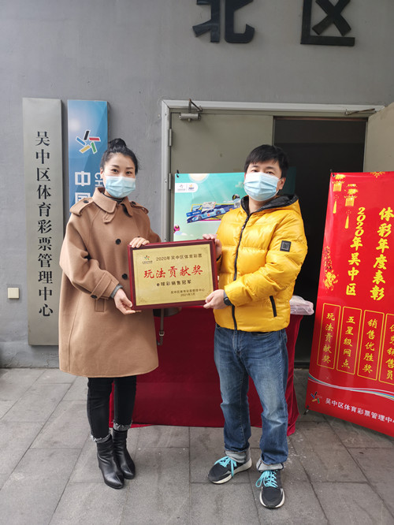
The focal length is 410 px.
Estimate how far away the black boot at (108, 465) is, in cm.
211.0
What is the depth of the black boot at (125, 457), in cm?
218.5
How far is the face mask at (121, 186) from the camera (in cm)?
187.0
